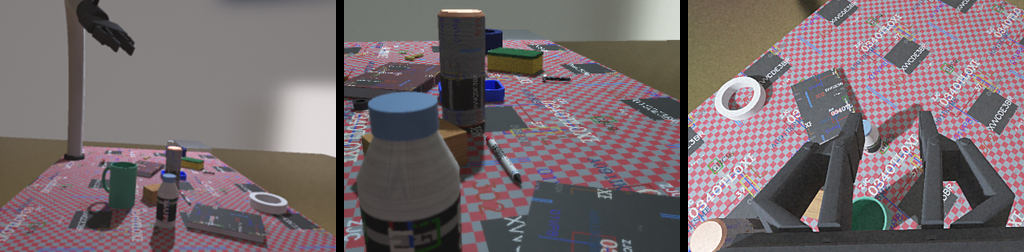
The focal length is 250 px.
Judging from the image, how far is the bottle @ (x=871, y=138) from the book @ (x=823, y=105)? Measure in inches. approx. 7.3 inches
Determine the additional camera distance of point (x=966, y=57) over point (x=1020, y=220). Measure in inches. approx. 5.5 inches
In this photo, does point (x=742, y=116) lie less than 60 inches from the point the shot was taken from? Write 1 for yes and 0 for no. 1
